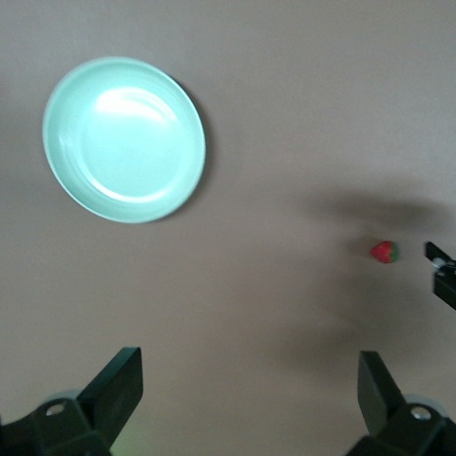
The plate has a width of 20.2 centimetres.
